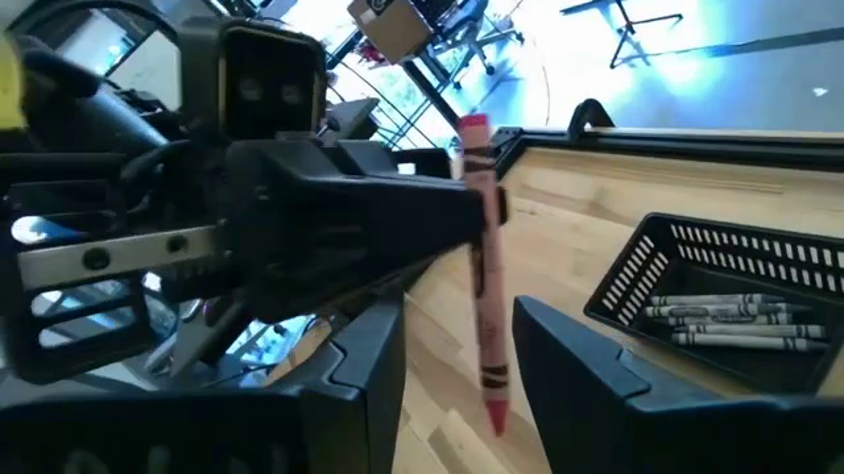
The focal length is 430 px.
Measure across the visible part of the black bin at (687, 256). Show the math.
Real size ≈ 10.7 cm
Opposite edges: (708, 363), (728, 223)
Size in pixels = √((728 − 708)² + (363 − 223)²) = 141 px
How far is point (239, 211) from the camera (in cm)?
13.1
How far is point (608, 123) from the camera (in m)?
0.596
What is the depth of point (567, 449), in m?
0.076
